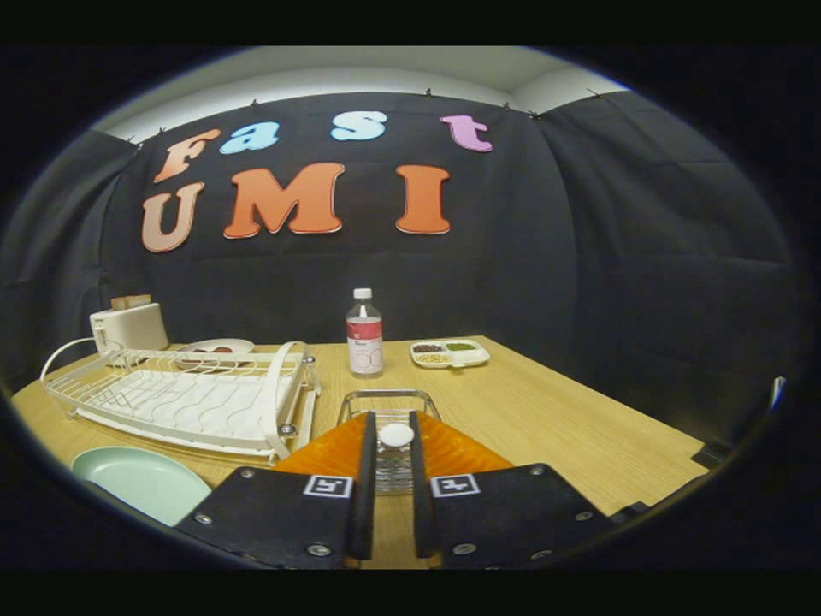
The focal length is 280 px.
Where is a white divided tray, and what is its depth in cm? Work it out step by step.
Position in the image: (450, 352)
Opposite edges: (411, 355), (488, 352)
Size in the image = sqrt((488 - 411)^2 + (355 - 352)^2) = 77 px
Real size ≈ 16.4 cm
Distance = focal length * real size / size in the image = 280 * 16.4 / 77 = 59.6 cm
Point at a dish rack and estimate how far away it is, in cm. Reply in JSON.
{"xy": [189, 400], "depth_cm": 33.2}
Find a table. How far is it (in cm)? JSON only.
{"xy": [564, 427], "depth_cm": 25.6}
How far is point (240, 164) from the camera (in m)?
0.64
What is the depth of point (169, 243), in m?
0.66
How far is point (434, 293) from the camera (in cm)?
75.7
